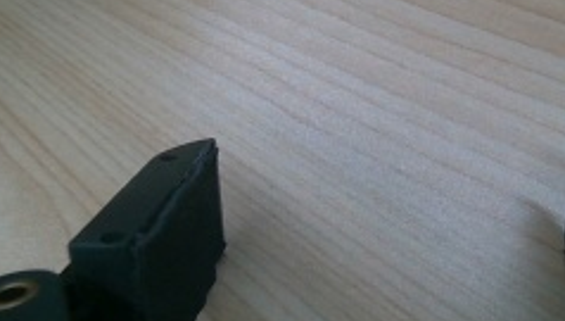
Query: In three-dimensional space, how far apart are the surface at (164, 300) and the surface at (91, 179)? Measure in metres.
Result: about 0.060 metres
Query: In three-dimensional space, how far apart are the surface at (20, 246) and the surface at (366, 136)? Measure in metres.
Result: about 0.075 metres
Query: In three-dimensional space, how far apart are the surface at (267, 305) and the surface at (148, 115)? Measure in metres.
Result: about 0.053 metres
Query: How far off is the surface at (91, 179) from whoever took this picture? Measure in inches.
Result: about 4.7 inches
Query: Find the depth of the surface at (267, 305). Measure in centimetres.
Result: about 10.1 centimetres
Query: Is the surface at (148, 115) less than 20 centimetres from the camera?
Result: yes
